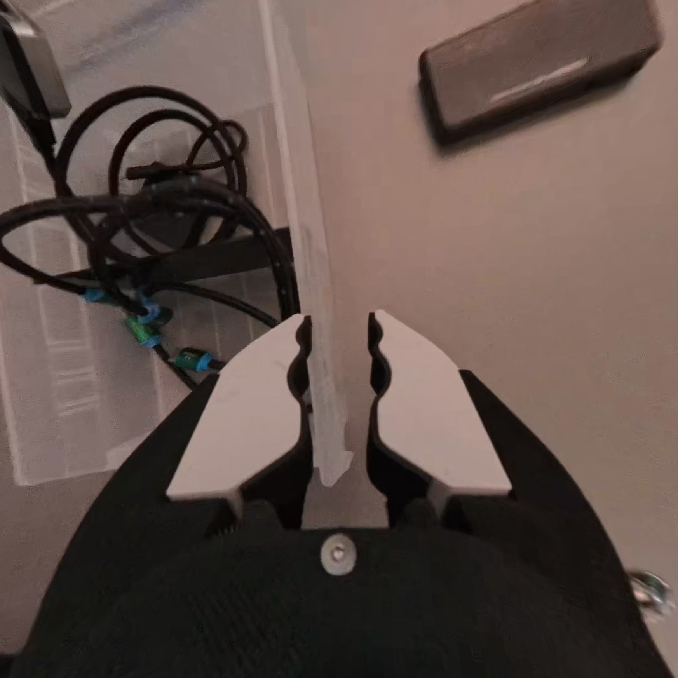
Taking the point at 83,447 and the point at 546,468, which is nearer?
the point at 546,468

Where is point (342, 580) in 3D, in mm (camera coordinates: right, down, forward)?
(1, 36, 48)

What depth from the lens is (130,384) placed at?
27.8cm

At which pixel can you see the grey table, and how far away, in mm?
(535, 326), 218 mm

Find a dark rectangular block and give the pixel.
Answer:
(535, 52)

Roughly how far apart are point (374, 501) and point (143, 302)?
0.239 metres

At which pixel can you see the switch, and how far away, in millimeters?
[23,68], 154 millimeters

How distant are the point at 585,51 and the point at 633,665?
0.281 meters

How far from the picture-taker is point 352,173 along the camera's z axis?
0.244 meters

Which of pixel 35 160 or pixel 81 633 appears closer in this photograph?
pixel 81 633

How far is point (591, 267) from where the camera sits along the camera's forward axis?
20.9 cm

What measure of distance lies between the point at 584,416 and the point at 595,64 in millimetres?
220

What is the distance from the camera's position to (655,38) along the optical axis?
0.574 ft

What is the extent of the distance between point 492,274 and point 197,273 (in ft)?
0.700

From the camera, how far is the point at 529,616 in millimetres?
44

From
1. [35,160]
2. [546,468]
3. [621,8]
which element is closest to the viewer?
[546,468]

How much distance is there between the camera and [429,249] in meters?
0.233

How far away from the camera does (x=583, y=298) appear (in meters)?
0.210

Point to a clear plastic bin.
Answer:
(285, 133)

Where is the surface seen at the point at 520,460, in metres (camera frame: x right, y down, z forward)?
(0.040, 0.027, 0.068)

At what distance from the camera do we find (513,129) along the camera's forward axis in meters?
0.216
